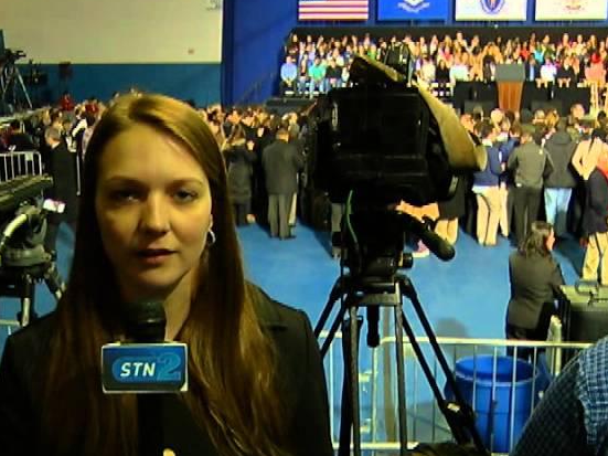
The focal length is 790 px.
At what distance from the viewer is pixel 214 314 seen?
1531 mm

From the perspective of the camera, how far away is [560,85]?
18.2 meters

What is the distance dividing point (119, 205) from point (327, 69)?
18.4m

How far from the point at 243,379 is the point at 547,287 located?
410 centimetres

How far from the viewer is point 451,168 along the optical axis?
8.01 ft

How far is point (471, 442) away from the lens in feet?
8.55

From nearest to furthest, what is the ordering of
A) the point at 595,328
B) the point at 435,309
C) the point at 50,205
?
the point at 50,205, the point at 595,328, the point at 435,309

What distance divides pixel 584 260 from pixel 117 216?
8.50 m

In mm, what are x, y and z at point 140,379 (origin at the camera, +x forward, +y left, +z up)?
(1088, 224, -207)

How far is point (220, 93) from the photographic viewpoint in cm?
2154

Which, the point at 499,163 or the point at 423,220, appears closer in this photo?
the point at 423,220

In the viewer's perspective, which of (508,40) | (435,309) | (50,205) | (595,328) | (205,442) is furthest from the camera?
(508,40)

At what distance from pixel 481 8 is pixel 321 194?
1825 cm

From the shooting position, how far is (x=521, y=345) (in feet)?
10.7

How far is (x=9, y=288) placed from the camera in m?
2.42

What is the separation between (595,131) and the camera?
9983 millimetres

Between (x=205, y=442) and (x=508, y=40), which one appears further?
(x=508, y=40)

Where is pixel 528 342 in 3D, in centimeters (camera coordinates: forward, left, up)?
(331, -93, -48)

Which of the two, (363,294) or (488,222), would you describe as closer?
(363,294)

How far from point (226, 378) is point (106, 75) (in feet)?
68.4

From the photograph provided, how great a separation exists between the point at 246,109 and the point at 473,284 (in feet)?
23.0

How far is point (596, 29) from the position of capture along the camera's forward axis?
19578mm

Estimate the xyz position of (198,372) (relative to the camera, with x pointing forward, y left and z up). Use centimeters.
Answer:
(149, 20, -27)
